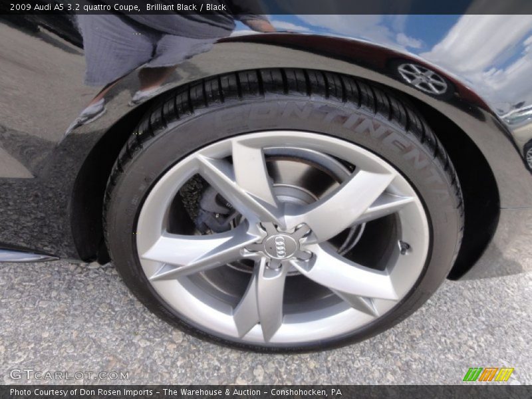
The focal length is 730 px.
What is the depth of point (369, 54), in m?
1.121
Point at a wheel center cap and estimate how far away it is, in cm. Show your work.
Pixel: (280, 247)
Edges: (264, 246), (297, 247)
Size in pixels = sqrt((297 - 264)**2 + (247 - 246)**2) = 33 px
True size ~ 6.0 cm
Depth = focal length * true size / size in pixels = 730 * 6.0 / 33 = 132.7 cm
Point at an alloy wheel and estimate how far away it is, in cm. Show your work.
Pixel: (284, 238)
Edges: (136, 244), (427, 232)
Size in pixels = sqrt((427 - 136)**2 + (244 - 232)**2) = 291 px
True size ~ 54.2 cm
Depth = focal length * true size / size in pixels = 730 * 54.2 / 291 = 136.0 cm
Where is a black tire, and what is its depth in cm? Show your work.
Pixel: (269, 112)
Edges: (118, 159), (453, 170)
Size in pixels = sqrt((453 - 118)**2 + (170 - 159)**2) = 335 px
True size ~ 55.6 cm
Depth = focal length * true size / size in pixels = 730 * 55.6 / 335 = 121.2 cm
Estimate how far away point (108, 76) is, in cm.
115.1
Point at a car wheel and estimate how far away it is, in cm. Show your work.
Pixel: (282, 210)
Edges: (107, 207), (461, 210)
Size in pixels = sqrt((461 - 107)**2 + (210 - 207)**2) = 354 px
True size ~ 63.3 cm
Depth = focal length * true size / size in pixels = 730 * 63.3 / 354 = 130.5 cm
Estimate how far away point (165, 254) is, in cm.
134.7
